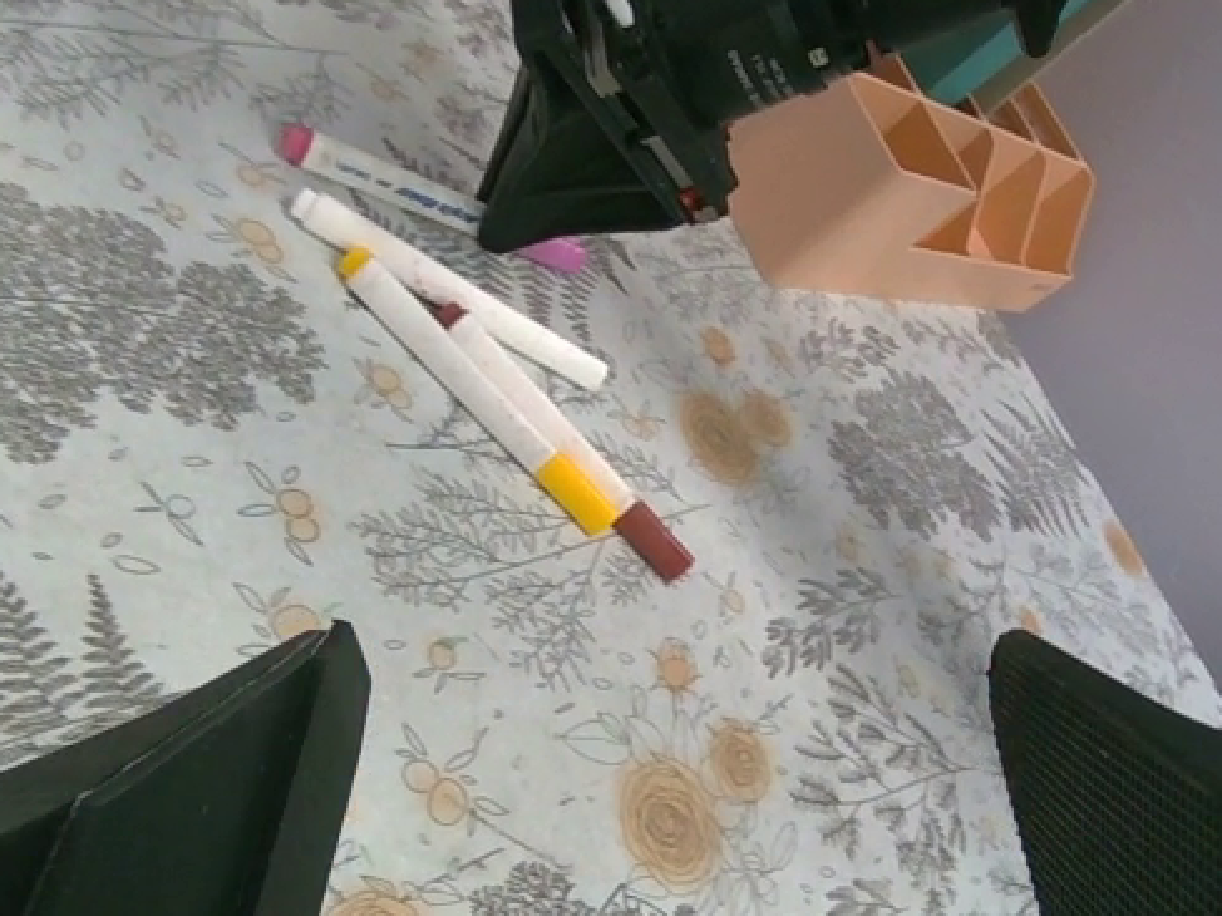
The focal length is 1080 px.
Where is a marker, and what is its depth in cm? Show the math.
Location: (387, 299)
Edges: (347, 255), (607, 528)
Apparent size = sqrt((607 - 347)^2 + (528 - 255)^2) = 377 px
True size ≈ 12.3 cm
Depth = focal length * true size / apparent size = 1080 * 12.3 / 377 = 35.2 cm
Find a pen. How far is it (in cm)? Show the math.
Location: (638, 525)
Edges: (437, 306), (684, 573)
Apparent size = sqrt((684 - 437)^2 + (573 - 306)^2) = 364 px
True size ≈ 12.5 cm
Depth = focal length * true size / apparent size = 1080 * 12.5 / 364 = 37.1 cm
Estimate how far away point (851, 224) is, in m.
0.518
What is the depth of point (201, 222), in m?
0.323
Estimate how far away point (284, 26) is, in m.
0.393
